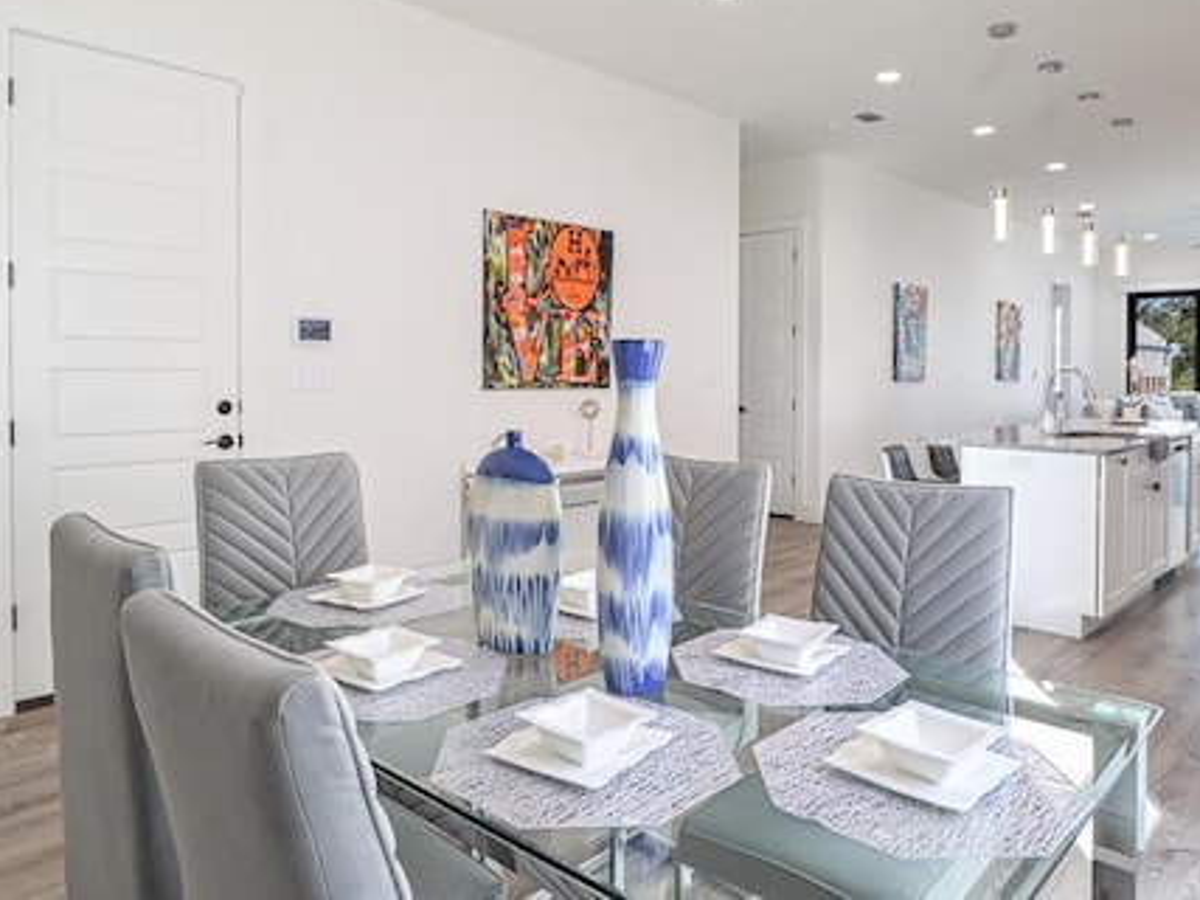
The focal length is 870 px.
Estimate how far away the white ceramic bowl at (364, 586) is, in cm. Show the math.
Edges: (325, 595), (413, 587)
Real size ≈ 20.2 cm
Apparent size = sqrt((413 - 325)^2 + (595 - 587)^2) = 88 px
Depth = focal length * real size / apparent size = 870 * 20.2 / 88 = 199.7 cm
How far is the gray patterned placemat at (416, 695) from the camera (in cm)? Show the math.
Edges: (354, 715), (504, 658)
Real size ≈ 26.2 cm
Apparent size = sqrt((504 - 354)^2 + (715 - 658)^2) = 160 px
Depth = focal length * real size / apparent size = 870 * 26.2 / 160 = 142.5 cm
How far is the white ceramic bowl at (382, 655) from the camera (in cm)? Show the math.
Edges: (343, 662), (435, 639)
Real size ≈ 16.6 cm
Apparent size = sqrt((435 - 343)^2 + (662 - 639)^2) = 95 px
Depth = focal length * real size / apparent size = 870 * 16.6 / 95 = 152.0 cm
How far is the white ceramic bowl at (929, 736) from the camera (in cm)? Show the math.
Edges: (865, 722), (976, 757)
Real size ≈ 15.5 cm
Apparent size = sqrt((976 - 865)^2 + (757 - 722)^2) = 116 px
Depth = focal length * real size / apparent size = 870 * 15.5 / 116 = 116.2 cm
